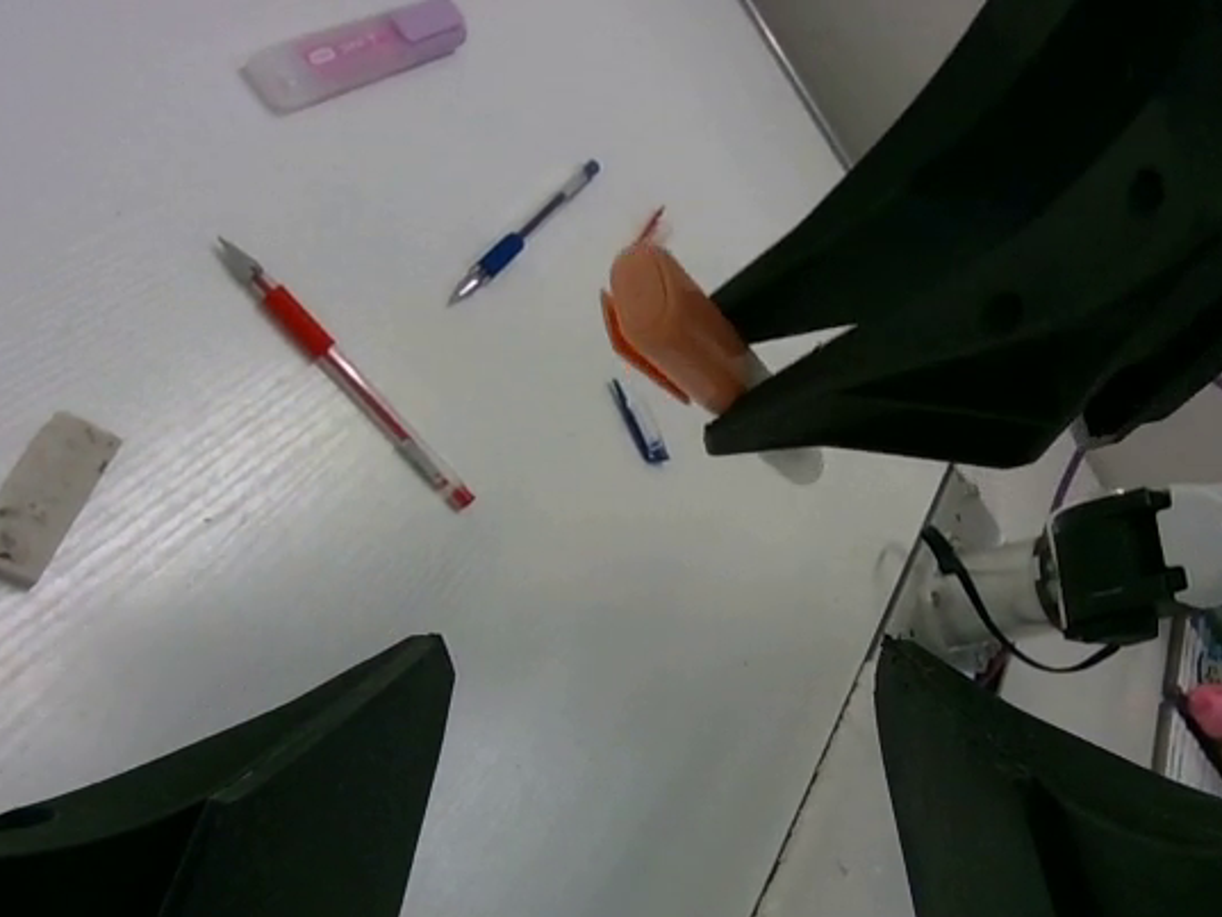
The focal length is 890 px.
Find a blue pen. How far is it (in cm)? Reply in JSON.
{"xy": [510, 244], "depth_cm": 43.1}
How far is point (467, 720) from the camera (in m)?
0.37
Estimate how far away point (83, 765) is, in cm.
27.5
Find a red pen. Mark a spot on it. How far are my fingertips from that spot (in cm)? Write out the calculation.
Where the fingertips would meet: at (653, 658), depth: about 14.9 cm
Red pen: at (278, 301), depth: about 34.5 cm
Ahead = object depth - fingertip depth = 34.5 - 14.9 = 19.6 cm
Right of the fingertips: about -15.5 cm
Down from the fingertips: about -11.4 cm
Distance = sqrt(ahead^2 + right^2 + down^2) = sqrt(19.6^2 + (-15.5)^2 + (-11.4)^2) = 27.5 cm
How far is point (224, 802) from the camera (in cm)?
8.1
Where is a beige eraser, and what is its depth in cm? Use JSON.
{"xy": [14, 540], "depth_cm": 26.8}
